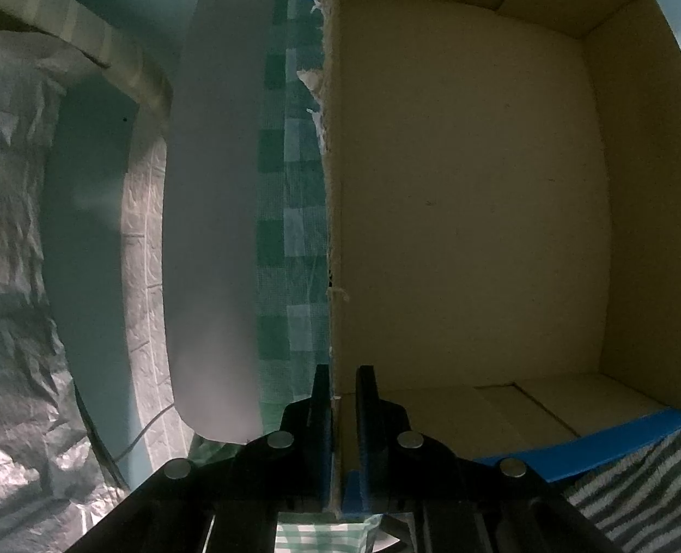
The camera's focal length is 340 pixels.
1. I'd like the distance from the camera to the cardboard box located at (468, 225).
190 mm
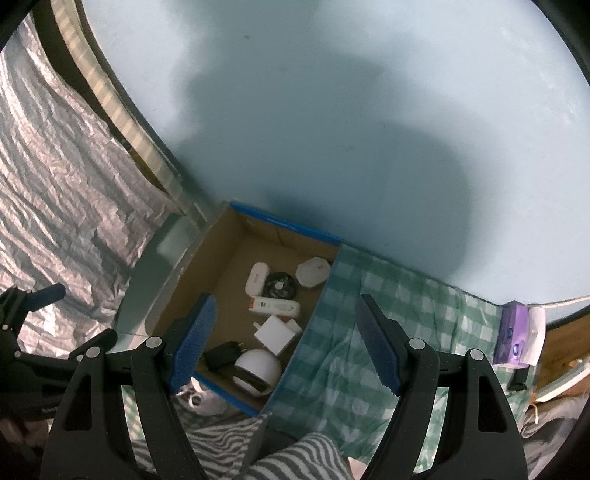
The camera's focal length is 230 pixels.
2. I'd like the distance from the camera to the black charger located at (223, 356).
364 mm
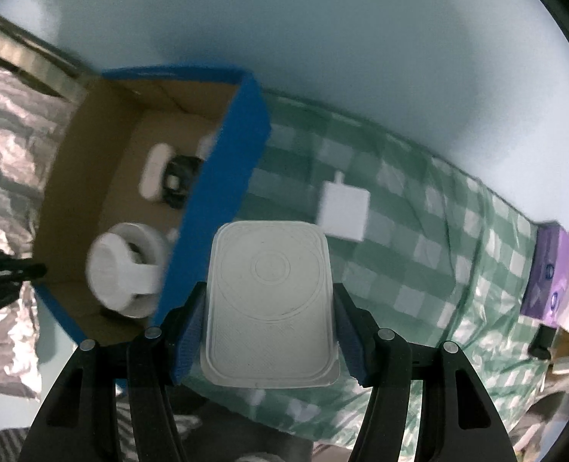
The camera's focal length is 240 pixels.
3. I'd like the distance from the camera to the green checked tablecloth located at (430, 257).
230 mm
